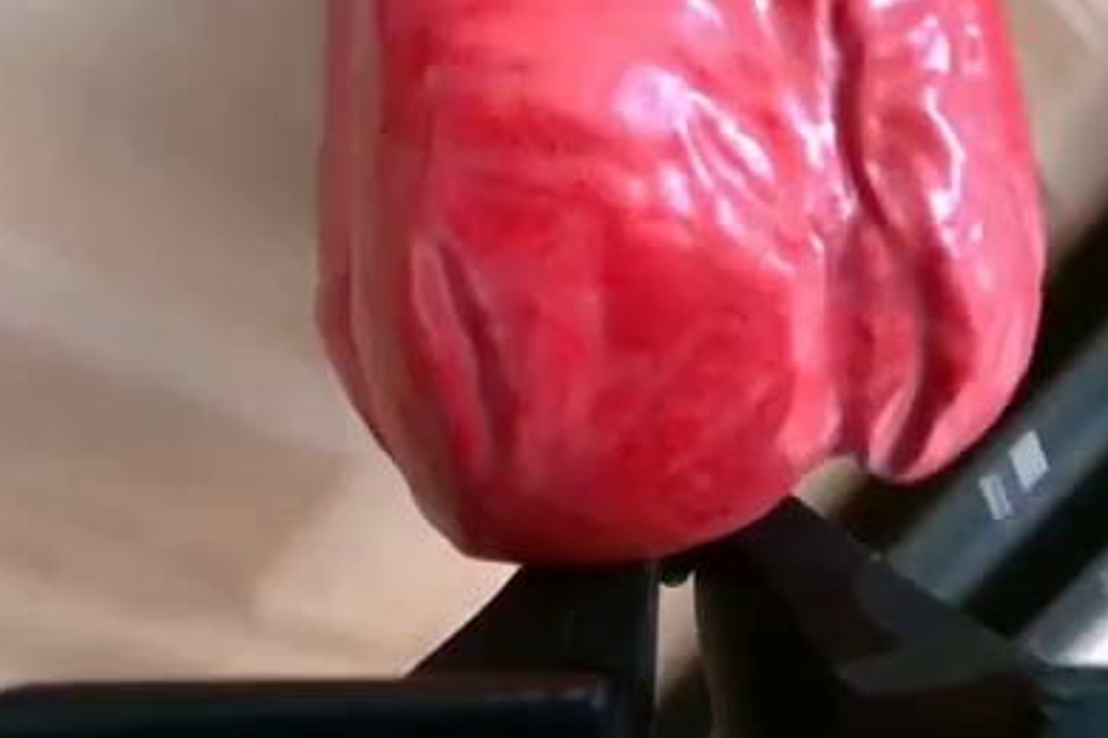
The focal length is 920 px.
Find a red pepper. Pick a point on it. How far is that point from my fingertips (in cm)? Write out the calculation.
Where the fingertips would meet: at (681, 480), depth ≈ 10.9 cm
Red pepper: at (683, 197), depth ≈ 7.2 cm
Forward = object depth − fingertip depth = 7.2 − 10.9 = -3.7 cm
Right of the fingertips ≈ -0.3 cm
Down from the fingertips ≈ -2.8 cm
Straight-line distance = √(forward² + right² + down²) = √((-3.7)² + (-0.3)² + (-2.8)²) = 4.6 cm
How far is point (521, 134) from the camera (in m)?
0.071
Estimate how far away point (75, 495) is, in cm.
12.8
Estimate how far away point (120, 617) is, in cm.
14.1
